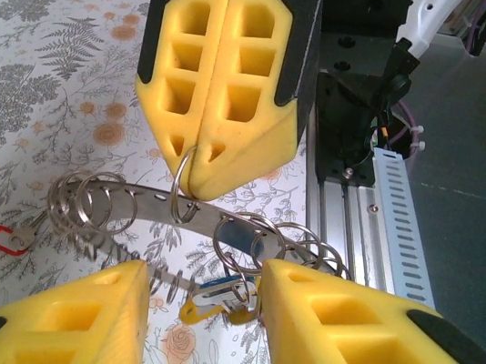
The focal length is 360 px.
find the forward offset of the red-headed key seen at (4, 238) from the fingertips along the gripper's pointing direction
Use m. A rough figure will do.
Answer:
0.21m
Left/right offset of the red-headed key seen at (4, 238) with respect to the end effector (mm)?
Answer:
Left by 202mm
